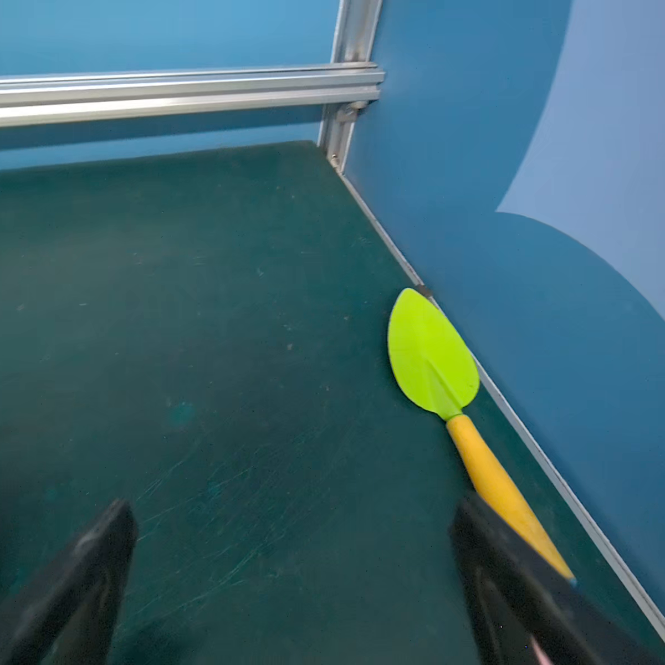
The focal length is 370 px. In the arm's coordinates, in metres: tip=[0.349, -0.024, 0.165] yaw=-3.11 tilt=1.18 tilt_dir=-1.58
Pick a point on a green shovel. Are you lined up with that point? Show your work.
Green shovel: pixel (433, 357)
Going straight down, the gripper lands at: (259, 600)
Gap right in the image ≈ 0.137 m
Gap up in the image ≈ 0.159 m
Image right, in the arm's axes = (cos(yaw), sin(yaw)) = (cos(-3.11), sin(-3.11)) = (-1.000, -0.032)
Image up, in the arm's axes = (-sin(yaw), cos(yaw)) = (0.032, -1.000)
Move = gap right × image right + gap up × image up = 0.137 × (-1.000, -0.032) + 0.159 × (0.032, -1.000) = (-0.132, -0.163) m
New position = tip + move = (0.349, -0.024) + (-0.132, -0.163) = (0.217, -0.187) m
Distance to move = √((-0.132)² + (-0.163)²) = 0.210 m
Lined up (within 0.02 m)? 0.210 ≥ 0.02, so no
